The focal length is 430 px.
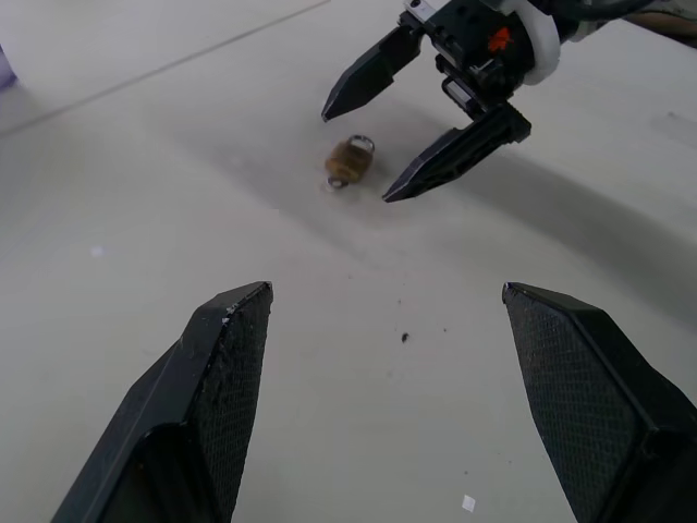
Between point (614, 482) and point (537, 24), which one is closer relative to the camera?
point (614, 482)

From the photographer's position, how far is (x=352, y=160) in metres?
0.254

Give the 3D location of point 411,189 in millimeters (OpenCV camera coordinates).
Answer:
(33, -40, 225)

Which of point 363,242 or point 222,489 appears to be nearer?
point 222,489

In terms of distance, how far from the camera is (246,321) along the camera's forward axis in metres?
0.082

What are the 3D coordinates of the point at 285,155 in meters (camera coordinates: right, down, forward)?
(-0.037, -0.065, 0.253)

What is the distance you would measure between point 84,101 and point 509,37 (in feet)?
0.794

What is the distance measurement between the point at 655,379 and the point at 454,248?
167mm

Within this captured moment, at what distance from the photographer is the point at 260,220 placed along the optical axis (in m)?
0.220

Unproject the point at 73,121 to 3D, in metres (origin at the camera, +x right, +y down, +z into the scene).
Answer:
(-0.158, -0.082, 0.242)

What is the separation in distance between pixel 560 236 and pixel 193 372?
0.779ft

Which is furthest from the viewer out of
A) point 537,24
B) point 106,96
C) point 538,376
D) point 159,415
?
point 106,96

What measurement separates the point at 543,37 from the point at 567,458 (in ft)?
0.653

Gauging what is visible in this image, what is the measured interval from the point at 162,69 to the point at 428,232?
0.702 ft

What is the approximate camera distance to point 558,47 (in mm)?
205

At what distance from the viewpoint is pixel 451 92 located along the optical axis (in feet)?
0.763

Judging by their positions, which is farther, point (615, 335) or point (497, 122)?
point (497, 122)

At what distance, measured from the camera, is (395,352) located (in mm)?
183

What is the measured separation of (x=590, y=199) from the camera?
0.276m

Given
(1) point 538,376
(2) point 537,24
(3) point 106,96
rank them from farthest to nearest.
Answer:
1. (3) point 106,96
2. (2) point 537,24
3. (1) point 538,376

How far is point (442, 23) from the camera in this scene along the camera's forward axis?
0.220 metres

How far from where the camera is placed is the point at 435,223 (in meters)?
0.237
